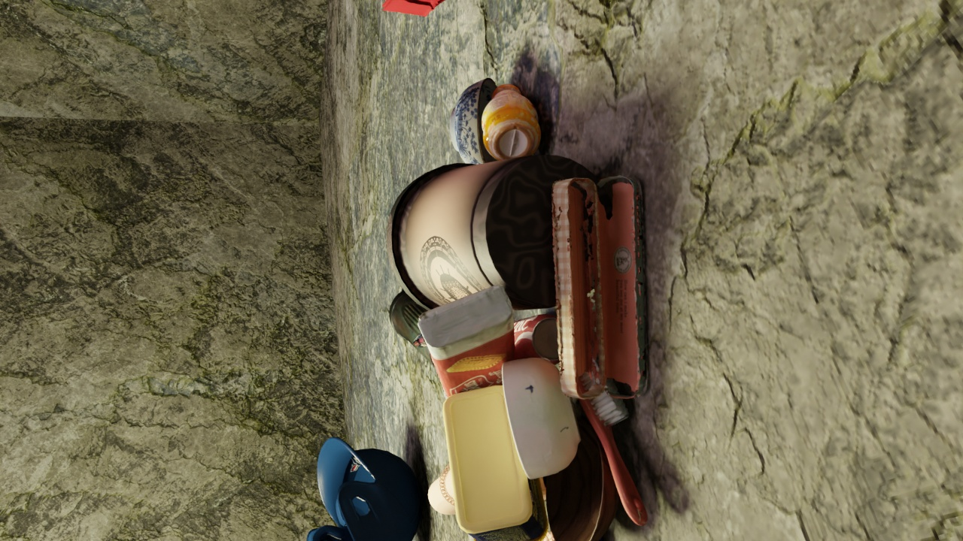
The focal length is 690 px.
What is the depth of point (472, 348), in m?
0.629
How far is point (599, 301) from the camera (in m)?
0.541
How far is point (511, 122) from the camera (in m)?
0.736
